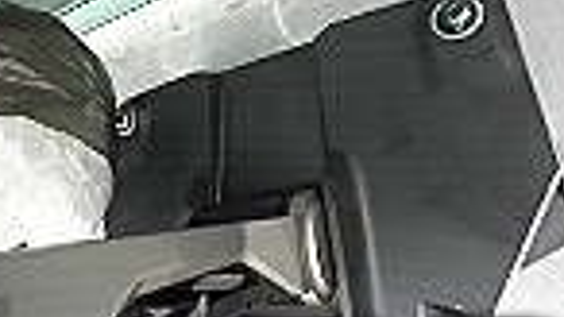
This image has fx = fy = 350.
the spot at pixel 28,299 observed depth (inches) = 5.6
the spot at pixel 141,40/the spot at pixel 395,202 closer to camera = spot at pixel 395,202
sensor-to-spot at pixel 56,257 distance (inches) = 6.1
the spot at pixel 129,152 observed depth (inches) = 24.3
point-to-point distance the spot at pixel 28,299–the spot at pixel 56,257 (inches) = 0.8
